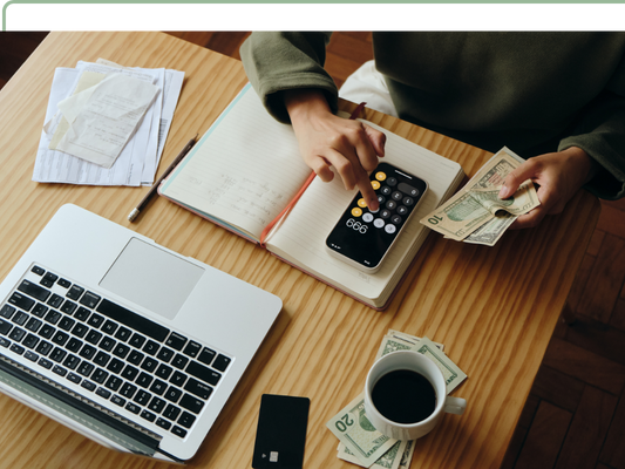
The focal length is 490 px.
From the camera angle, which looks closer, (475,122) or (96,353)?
(96,353)

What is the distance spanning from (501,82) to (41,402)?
0.89 metres

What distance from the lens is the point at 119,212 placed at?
80 cm

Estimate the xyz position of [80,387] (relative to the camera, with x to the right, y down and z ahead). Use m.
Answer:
(-0.31, 0.21, 0.66)

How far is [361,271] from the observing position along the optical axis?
28.0 inches

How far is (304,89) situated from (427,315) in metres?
0.43

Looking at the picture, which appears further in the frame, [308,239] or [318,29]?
[318,29]

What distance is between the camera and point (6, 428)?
0.67 m

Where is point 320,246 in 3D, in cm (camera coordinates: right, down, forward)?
(1, 2, 73)

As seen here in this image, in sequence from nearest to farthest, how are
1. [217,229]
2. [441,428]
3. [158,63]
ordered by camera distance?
[441,428] → [217,229] → [158,63]

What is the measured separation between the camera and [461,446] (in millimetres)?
630

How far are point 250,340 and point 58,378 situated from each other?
262 millimetres

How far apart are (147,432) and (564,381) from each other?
4.08 ft

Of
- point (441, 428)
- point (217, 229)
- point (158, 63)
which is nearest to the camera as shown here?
point (441, 428)

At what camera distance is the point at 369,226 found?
729 millimetres

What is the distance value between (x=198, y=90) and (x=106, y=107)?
6.5 inches

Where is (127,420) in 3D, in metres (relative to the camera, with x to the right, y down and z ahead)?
(-0.24, 0.24, 0.65)

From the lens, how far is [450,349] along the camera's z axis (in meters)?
0.68

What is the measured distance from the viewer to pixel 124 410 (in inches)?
25.6

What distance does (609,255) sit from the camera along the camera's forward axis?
156 cm

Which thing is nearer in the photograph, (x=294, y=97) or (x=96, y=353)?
(x=96, y=353)

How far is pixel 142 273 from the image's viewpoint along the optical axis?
0.74 metres

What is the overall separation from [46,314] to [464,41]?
81 centimetres
